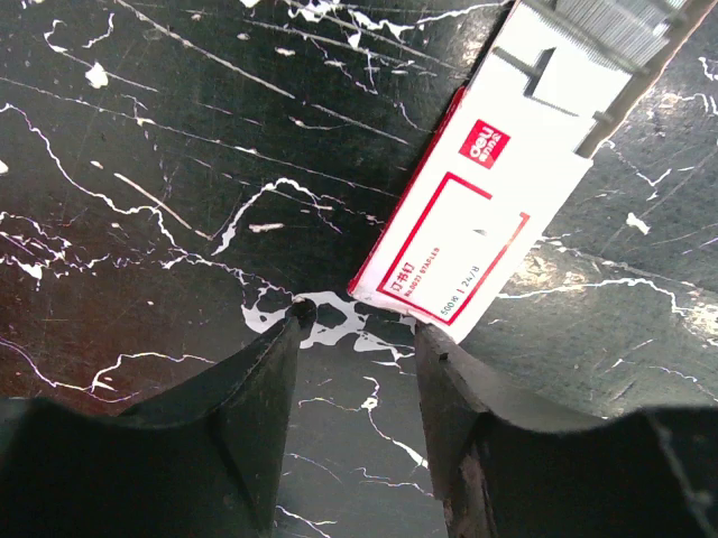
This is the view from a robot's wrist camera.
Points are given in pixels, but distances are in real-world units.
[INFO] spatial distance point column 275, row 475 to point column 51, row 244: 11.4 cm.
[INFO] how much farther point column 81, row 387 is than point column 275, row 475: 6.4 cm.
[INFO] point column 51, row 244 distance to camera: 15.2 cm.
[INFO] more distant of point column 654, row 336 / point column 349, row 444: Point column 349, row 444.
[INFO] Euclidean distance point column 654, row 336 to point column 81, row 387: 21.8 cm.
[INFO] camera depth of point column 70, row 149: 13.7 cm.
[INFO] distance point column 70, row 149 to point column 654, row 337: 20.1 cm.
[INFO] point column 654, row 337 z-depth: 14.5 cm.
